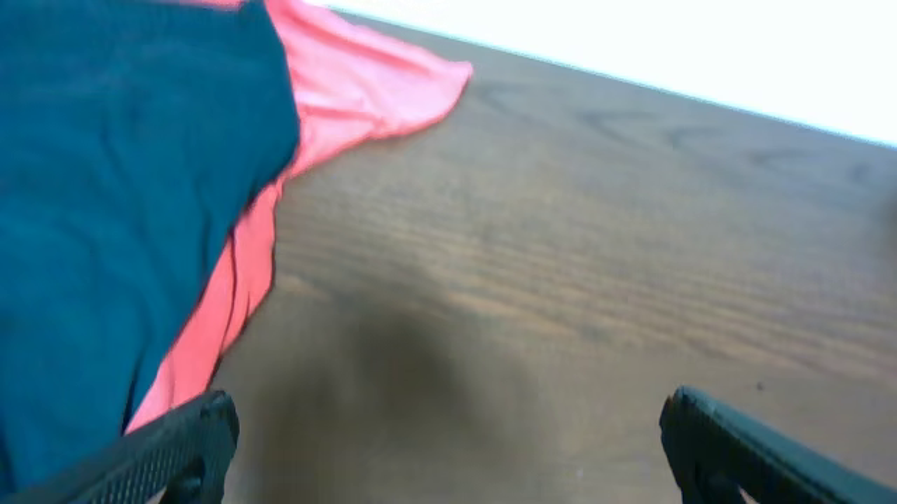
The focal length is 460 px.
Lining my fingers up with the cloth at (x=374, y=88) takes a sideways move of 7 cm left.
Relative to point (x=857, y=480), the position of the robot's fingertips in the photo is higher.
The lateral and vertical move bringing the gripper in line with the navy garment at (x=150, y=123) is 18 cm left and 2 cm up.
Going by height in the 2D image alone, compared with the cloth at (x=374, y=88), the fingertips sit lower.
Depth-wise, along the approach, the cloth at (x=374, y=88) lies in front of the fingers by 34 cm.
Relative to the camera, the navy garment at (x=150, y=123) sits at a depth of 27 cm.
